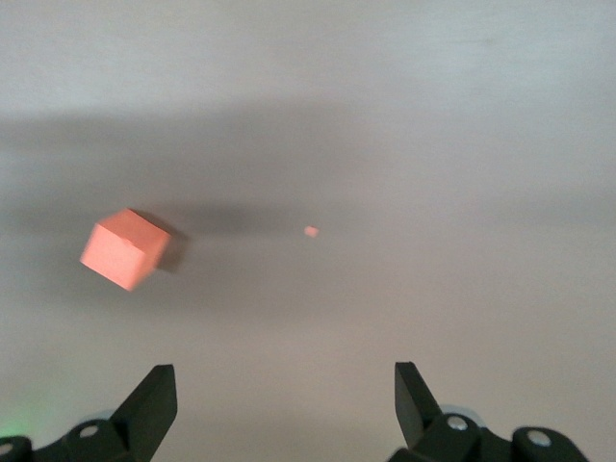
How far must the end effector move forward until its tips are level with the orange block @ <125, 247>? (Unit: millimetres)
269 millimetres
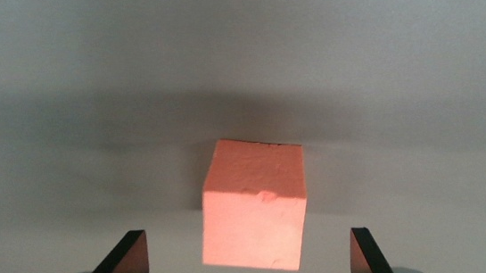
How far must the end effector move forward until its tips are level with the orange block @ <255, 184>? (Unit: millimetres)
46 millimetres
